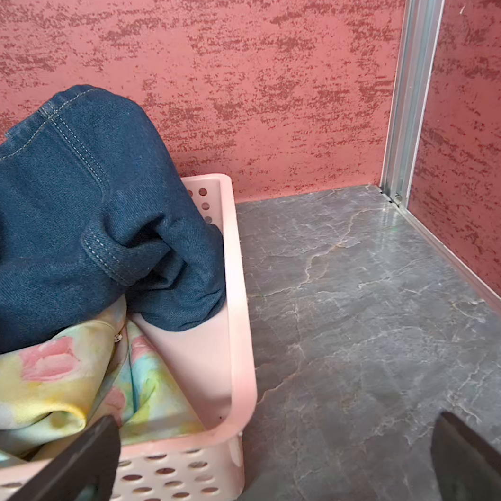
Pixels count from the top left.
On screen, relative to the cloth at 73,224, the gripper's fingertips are lower.
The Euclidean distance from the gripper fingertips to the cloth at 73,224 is 25 centimetres.
